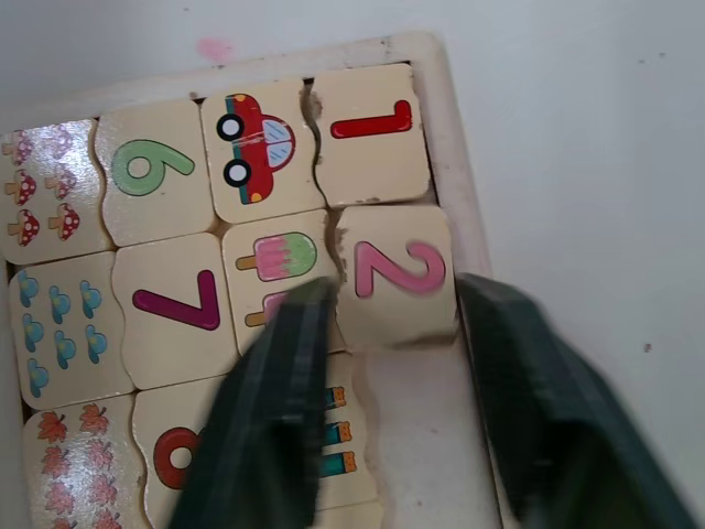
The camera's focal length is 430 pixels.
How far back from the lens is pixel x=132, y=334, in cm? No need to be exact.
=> 11 centimetres
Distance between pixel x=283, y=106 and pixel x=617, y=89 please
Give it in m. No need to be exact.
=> 0.09 metres
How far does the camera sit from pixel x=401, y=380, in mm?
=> 104 millimetres
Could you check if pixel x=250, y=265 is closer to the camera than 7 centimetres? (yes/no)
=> no
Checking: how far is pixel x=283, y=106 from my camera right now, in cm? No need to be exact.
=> 11 centimetres
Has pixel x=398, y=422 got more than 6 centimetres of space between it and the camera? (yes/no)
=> yes
